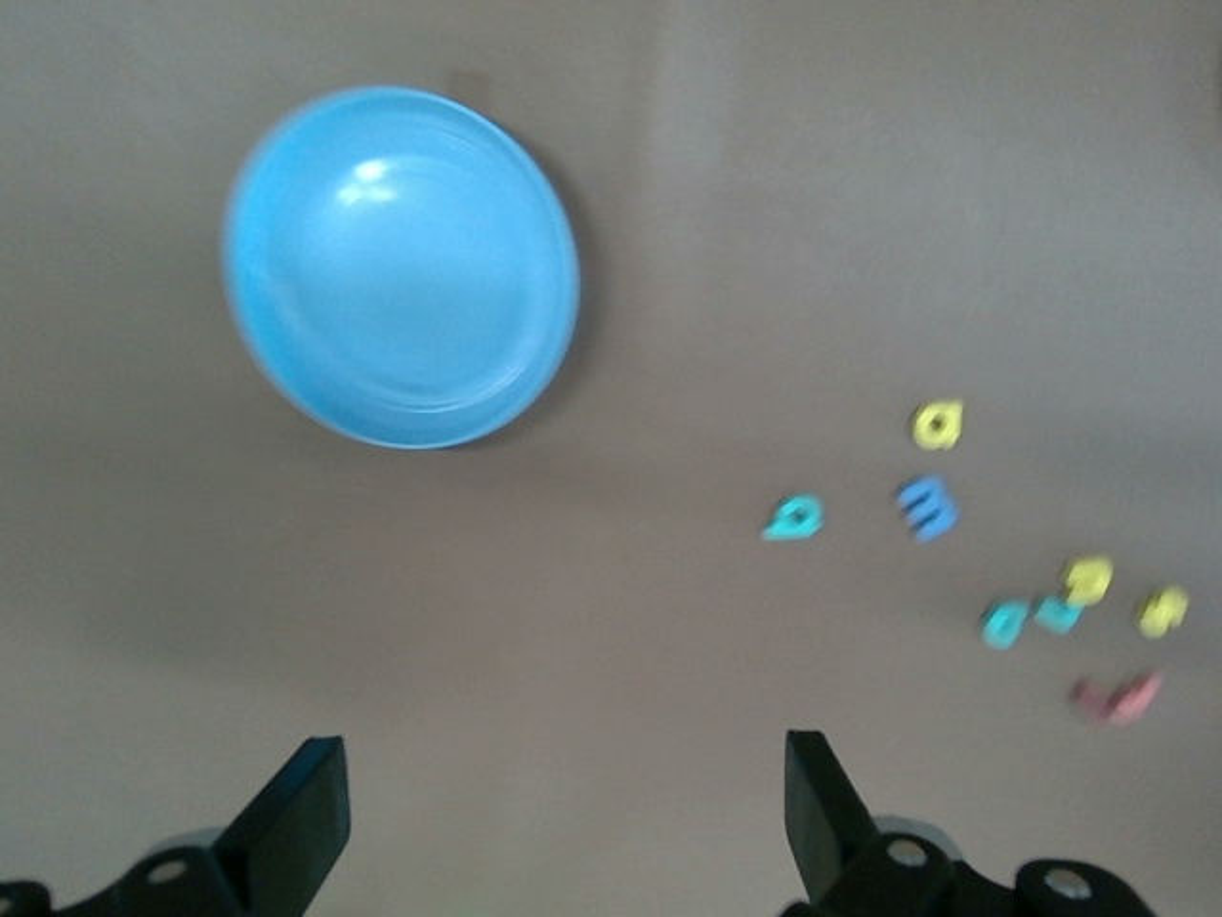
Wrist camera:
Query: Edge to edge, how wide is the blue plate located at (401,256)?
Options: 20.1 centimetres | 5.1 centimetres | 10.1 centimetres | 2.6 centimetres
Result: 20.1 centimetres
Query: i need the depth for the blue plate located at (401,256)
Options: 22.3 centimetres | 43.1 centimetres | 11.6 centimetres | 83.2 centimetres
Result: 43.1 centimetres
